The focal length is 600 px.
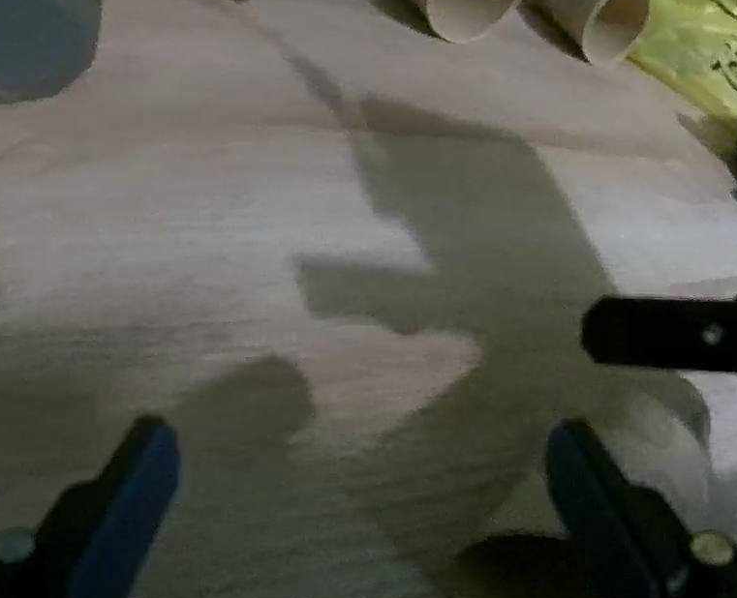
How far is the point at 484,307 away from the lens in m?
0.236

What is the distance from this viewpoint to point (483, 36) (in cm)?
37.4

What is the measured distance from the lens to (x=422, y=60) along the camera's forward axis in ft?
1.071

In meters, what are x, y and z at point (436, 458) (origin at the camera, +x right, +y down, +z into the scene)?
(0.023, 0.053, 0.193)

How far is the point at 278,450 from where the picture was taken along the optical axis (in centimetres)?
17.6

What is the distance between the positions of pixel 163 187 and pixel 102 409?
0.300 ft

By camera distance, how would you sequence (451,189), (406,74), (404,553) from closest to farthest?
1. (404,553)
2. (451,189)
3. (406,74)

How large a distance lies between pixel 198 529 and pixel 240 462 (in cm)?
2.5

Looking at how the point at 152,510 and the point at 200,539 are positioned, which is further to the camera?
the point at 200,539

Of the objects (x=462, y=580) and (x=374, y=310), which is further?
(x=374, y=310)

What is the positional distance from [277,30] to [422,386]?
0.209 m

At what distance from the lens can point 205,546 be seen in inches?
6.01

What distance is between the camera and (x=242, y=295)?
0.662ft

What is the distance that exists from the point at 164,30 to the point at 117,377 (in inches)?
7.45

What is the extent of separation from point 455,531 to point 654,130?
337mm

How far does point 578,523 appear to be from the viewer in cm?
10.0

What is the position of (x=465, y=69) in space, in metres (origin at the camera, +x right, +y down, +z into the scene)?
(0.059, -0.138, 0.338)

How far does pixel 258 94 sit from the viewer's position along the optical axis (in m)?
0.262

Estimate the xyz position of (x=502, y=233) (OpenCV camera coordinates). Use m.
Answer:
(0.061, -0.029, 0.265)

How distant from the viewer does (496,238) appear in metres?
0.262

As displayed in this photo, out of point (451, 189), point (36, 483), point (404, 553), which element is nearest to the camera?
point (36, 483)

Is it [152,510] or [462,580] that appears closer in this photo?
[152,510]

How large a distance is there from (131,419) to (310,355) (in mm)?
63
